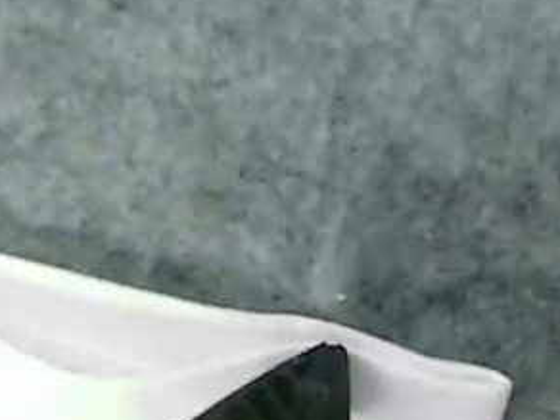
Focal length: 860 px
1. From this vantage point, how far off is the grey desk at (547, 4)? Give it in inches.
around 4.0 inches
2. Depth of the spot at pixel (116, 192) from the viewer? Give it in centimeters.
around 12.0 centimeters
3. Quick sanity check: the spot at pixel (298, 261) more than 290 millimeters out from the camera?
nope
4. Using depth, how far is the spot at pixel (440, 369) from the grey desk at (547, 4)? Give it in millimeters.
around 52 millimeters
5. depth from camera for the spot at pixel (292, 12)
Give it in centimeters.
around 10.8 centimeters
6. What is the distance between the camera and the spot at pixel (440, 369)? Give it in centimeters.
around 12.2 centimeters
